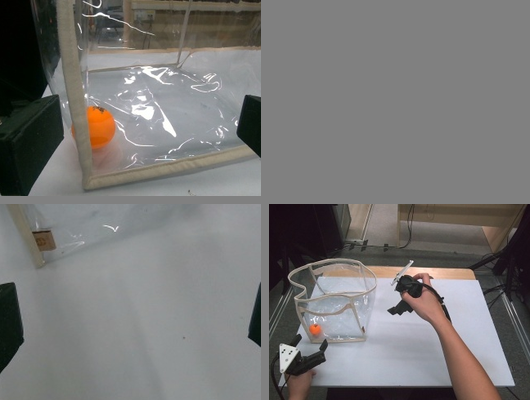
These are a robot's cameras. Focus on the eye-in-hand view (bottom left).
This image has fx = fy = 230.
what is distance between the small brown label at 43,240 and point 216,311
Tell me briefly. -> Around 19.7 centimeters, point to point.
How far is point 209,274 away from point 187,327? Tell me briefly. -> I get 6.6 centimeters.
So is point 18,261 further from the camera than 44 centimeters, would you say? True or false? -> False.
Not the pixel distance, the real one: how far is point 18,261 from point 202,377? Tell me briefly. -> My estimate is 24.1 centimeters.
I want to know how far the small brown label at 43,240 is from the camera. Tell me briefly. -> It's 22.4 centimeters away.
